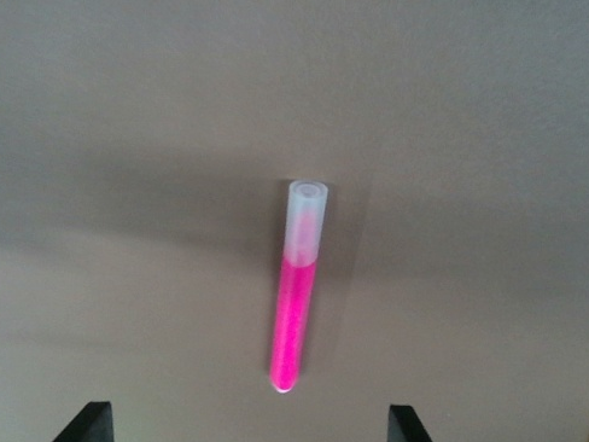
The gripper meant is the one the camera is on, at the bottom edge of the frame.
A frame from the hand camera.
- How deep is the pink marker @ (295, 307) relative to the fingertips, in the gripper's pointing direction?
- 60 mm.
- teleop check: sideways distance from claw to the pink marker @ (295, 307)?
- Right by 17 mm.
- Determine the vertical component, in the gripper camera image, of the pink marker @ (295, 307)'s offset from the gripper's pointing line.
- Up by 33 mm.
